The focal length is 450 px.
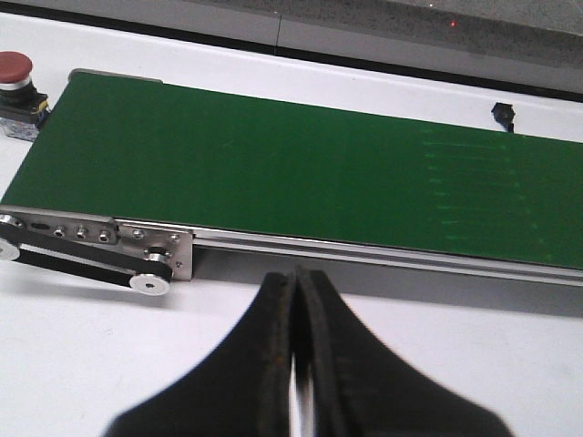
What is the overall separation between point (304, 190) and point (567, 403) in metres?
0.26

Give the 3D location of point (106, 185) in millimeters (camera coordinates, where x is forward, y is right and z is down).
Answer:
(321, -133, -9)

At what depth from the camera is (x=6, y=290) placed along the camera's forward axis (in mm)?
332

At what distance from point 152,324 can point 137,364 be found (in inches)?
1.18

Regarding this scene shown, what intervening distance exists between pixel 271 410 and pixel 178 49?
0.56m

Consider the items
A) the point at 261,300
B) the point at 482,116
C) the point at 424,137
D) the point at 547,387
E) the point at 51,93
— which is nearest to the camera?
the point at 261,300

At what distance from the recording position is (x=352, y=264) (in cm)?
39.4

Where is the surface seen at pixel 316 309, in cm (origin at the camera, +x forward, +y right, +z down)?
(9.4, 0.5, 2.3)

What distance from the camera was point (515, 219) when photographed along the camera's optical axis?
35.8 cm

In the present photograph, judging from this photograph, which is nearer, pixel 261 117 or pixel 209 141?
pixel 209 141

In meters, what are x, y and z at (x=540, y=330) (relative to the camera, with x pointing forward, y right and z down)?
(0.379, 0.209, 0.112)

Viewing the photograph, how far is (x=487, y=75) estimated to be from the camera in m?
0.59

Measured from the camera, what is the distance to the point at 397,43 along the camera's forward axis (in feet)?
1.85

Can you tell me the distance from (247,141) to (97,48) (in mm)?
280

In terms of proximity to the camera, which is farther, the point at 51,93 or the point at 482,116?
the point at 482,116

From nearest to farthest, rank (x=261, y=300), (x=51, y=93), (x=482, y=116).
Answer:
(x=261, y=300) → (x=51, y=93) → (x=482, y=116)

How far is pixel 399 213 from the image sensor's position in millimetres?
345

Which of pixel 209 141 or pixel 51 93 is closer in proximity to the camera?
pixel 209 141

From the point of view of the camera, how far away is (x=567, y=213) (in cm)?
37.0

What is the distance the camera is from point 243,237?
0.31m

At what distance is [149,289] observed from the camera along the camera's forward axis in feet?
1.04

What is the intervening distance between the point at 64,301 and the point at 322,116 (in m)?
0.26

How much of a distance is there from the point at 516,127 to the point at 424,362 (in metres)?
0.35
